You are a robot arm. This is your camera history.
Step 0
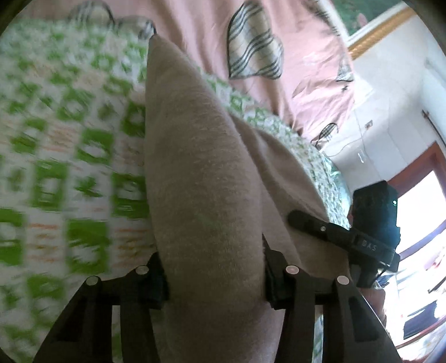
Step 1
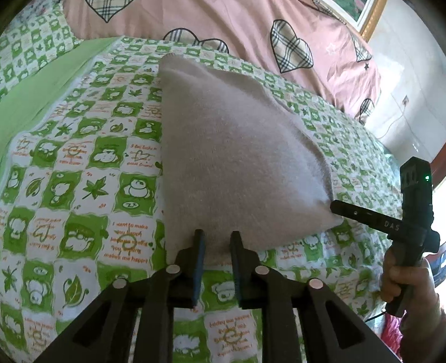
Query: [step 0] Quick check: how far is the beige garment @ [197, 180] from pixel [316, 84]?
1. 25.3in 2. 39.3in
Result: 1
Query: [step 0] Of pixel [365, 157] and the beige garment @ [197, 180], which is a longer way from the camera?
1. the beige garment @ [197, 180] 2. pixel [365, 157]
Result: 2
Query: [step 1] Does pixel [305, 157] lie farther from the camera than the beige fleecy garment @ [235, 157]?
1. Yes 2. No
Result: 1
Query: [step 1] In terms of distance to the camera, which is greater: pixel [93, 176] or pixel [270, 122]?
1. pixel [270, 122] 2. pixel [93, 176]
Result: 1
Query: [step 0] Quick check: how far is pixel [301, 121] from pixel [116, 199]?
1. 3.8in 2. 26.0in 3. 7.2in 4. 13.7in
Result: 2
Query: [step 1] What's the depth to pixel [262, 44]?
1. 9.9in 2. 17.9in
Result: 2
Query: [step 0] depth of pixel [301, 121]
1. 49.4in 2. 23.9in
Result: 2
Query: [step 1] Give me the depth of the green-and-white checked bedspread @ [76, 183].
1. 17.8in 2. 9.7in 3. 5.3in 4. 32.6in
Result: 3
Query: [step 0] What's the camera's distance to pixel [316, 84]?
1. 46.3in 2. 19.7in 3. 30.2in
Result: 2
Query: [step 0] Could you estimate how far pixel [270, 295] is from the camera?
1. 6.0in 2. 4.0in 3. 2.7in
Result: 3
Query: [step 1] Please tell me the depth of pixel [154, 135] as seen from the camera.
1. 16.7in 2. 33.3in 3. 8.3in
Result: 3
